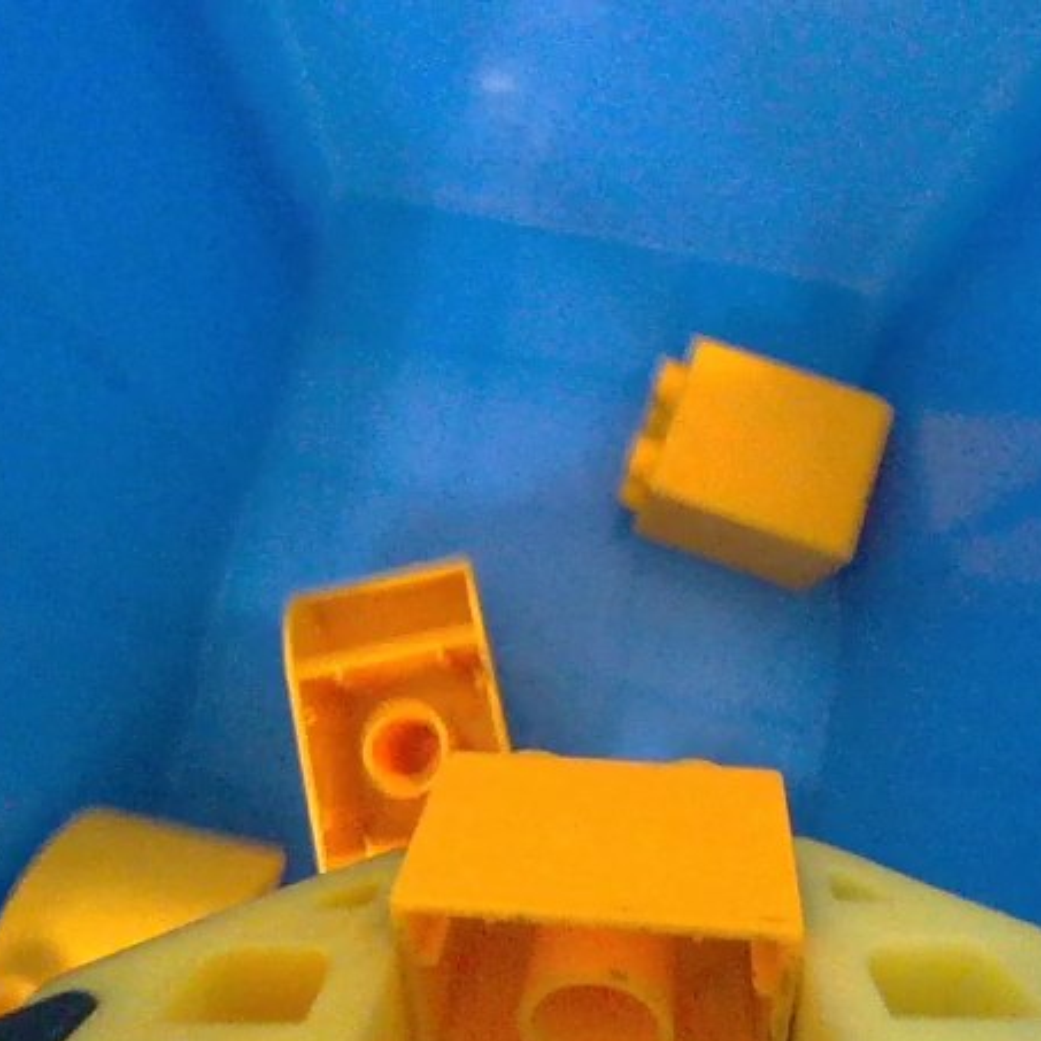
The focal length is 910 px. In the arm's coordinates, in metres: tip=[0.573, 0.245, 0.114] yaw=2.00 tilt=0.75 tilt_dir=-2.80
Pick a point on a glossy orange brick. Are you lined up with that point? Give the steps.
Glossy orange brick: at (598, 920)
Spot straight below the gripper: (596, 895)
Offset right in the picture ≈ -0.002 m
Offset up in the picture ≈ 0.001 m
Picture right, in the arm's axes = (cos(yaw), sin(yaw)) = (cos(2.00), sin(2.00)) = (-0.416, 0.909)
Picture up, in the arm's axes = (-sin(yaw), cos(yaw)) = (-0.909, -0.416)
Move = offset right × picture right + offset up × picture up = -0.002 × (-0.416, 0.909) + 0.001 × (-0.909, -0.416) = (0.000, -0.002) m
Target = tip + move = (0.573, 0.245) + (0.000, -0.002) = (0.573, 0.243) m
Distance to move = √(0.000² + (-0.002)²) = 0.002 m
Lined up (within 0.02 m)? 0.002 < 0.02, so yes
